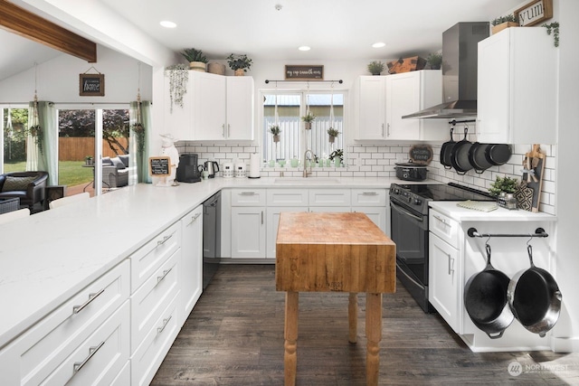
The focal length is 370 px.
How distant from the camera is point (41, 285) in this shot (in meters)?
1.22

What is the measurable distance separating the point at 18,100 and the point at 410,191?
6.25 metres

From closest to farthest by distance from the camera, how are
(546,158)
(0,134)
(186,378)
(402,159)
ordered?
(186,378)
(546,158)
(402,159)
(0,134)

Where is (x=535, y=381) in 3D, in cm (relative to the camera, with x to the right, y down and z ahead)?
(144, 111, 218)

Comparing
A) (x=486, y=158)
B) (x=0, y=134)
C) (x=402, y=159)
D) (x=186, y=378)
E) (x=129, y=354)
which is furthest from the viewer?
(x=0, y=134)

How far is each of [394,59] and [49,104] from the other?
5266mm

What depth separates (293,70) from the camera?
4.86 meters

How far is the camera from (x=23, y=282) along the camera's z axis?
4.10ft

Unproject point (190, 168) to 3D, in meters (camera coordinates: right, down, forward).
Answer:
(-1.17, -0.29, 4.40)

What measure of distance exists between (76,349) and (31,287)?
0.26 meters

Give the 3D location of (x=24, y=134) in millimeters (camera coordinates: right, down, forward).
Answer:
(-4458, -991, 6258)

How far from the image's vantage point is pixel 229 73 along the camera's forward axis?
4.80 meters

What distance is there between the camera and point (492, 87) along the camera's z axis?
266 cm

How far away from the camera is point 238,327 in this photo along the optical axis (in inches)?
112

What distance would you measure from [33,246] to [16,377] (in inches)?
34.4

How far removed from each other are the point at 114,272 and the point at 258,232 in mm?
2779

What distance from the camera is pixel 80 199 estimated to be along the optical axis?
302 centimetres

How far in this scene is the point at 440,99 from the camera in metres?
4.23

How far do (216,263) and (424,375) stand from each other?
242cm

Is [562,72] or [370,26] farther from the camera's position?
[370,26]

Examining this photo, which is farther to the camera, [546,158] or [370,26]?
[370,26]

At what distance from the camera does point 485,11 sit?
3168 millimetres

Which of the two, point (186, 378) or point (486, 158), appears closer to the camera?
point (186, 378)
